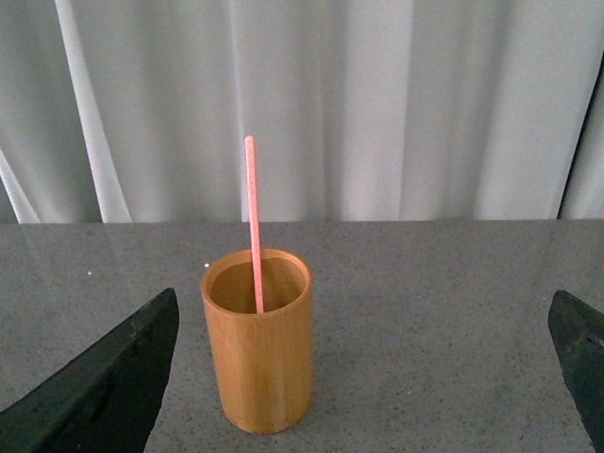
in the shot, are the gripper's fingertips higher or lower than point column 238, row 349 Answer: In the shot, the gripper's fingertips appear higher than point column 238, row 349.
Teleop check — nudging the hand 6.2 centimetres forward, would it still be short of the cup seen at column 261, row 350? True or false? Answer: True
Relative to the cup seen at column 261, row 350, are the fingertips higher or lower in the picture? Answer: In the picture, the fingertips appear higher than the cup seen at column 261, row 350.
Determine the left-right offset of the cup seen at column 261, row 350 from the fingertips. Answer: Measured left/right from the fingertips, the cup seen at column 261, row 350 sits 0.049 metres left.
